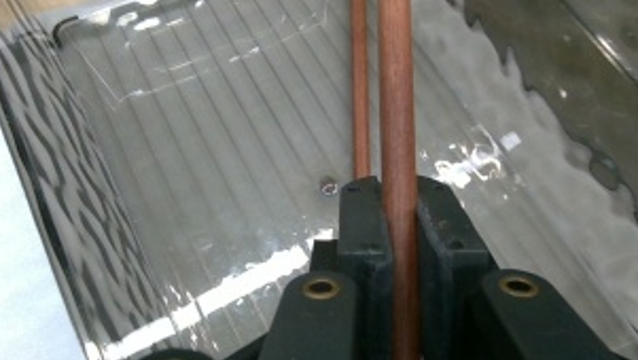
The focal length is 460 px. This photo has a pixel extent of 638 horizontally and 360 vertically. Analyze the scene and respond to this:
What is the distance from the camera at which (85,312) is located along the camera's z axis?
0.098 meters

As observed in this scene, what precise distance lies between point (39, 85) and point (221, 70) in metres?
0.074

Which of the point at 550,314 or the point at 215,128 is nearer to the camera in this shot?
the point at 550,314

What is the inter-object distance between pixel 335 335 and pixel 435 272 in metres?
0.026

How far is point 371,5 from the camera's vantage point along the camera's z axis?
228 millimetres

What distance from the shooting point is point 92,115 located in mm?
199

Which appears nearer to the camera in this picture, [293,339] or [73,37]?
[293,339]

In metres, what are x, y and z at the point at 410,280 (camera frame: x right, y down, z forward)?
(0.018, 0.020, 0.088)

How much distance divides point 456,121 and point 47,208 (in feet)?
0.518

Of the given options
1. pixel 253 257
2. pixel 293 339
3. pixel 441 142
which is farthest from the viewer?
pixel 441 142

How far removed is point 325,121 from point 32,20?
0.422ft

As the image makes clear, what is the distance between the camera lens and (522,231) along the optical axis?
0.599 ft

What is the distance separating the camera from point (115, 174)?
189 millimetres

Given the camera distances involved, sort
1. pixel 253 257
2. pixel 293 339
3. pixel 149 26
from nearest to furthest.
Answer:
pixel 293 339, pixel 253 257, pixel 149 26

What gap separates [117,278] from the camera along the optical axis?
0.131m

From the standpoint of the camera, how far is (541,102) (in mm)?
203

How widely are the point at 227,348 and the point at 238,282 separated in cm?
2.3

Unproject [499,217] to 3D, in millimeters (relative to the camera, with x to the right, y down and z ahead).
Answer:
(74, 15, 185)

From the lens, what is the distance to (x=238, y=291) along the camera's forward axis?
0.171 m

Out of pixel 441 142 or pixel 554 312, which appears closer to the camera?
pixel 554 312

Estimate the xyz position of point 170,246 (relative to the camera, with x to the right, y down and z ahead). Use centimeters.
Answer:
(-5.5, 2.5, 17.8)

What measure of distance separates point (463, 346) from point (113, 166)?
0.525ft

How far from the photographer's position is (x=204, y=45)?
0.704 feet
